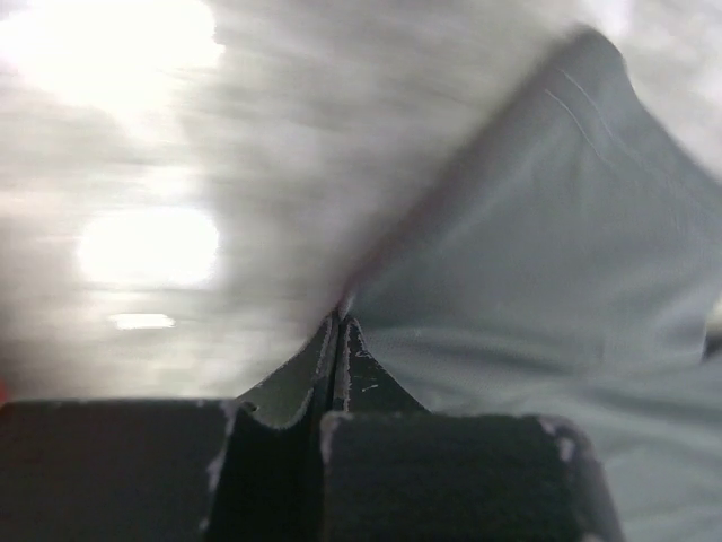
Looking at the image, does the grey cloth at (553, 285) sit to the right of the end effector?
Yes.
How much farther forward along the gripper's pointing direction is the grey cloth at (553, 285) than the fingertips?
18 millimetres ahead.
